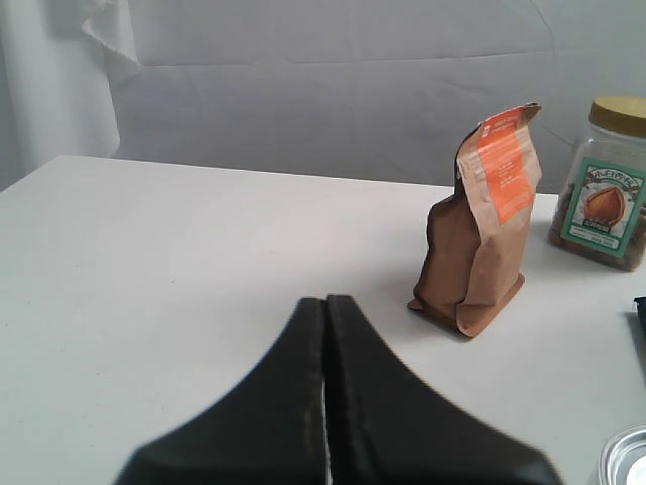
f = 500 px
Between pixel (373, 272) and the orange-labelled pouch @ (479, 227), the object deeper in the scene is pixel (373, 272).
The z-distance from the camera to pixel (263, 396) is 7.3 cm.
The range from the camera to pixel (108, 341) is 39.1 cm.
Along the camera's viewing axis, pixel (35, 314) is 41.6 cm out.
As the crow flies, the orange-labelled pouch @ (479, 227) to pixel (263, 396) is 31.2 cm.
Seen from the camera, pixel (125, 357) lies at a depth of 37.7 cm.
